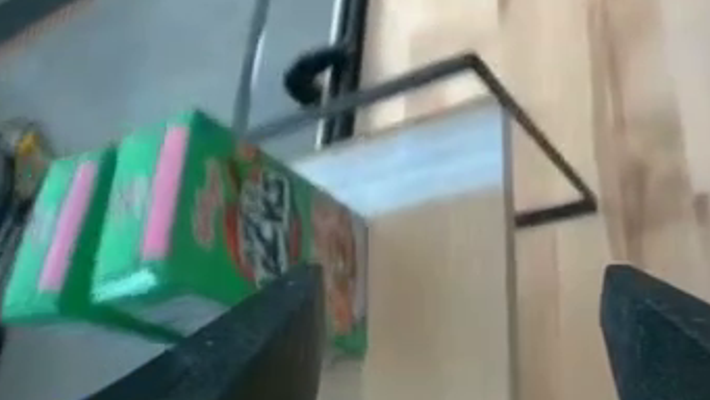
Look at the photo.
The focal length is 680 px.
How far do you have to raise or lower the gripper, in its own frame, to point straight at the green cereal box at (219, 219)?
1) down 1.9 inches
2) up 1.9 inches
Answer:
1
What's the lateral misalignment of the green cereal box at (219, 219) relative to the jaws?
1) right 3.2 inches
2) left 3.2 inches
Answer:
2
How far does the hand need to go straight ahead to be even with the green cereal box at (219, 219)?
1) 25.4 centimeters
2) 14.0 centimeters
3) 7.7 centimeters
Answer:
2
